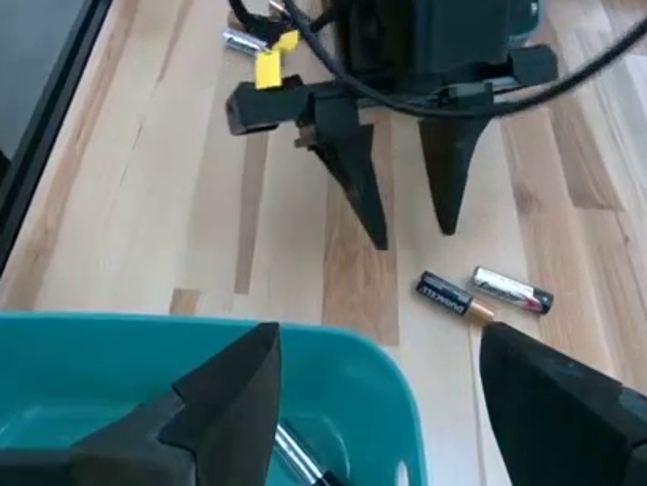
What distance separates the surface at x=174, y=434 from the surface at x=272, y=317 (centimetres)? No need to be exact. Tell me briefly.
Close to 24 cm.
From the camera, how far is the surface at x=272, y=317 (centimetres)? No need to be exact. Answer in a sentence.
I'd estimate 30 cm.
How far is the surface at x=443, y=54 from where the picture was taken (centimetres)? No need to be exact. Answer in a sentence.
I'd estimate 23 cm.
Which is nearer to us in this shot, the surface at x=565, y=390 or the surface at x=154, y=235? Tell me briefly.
Going with the surface at x=565, y=390.
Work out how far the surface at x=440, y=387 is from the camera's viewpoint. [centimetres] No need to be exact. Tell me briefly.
About 29 cm.
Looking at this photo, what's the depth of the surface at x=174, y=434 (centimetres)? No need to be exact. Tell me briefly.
Depth: 6 cm.
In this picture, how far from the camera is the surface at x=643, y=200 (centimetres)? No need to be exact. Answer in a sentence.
The camera is 38 cm from the surface at x=643, y=200.
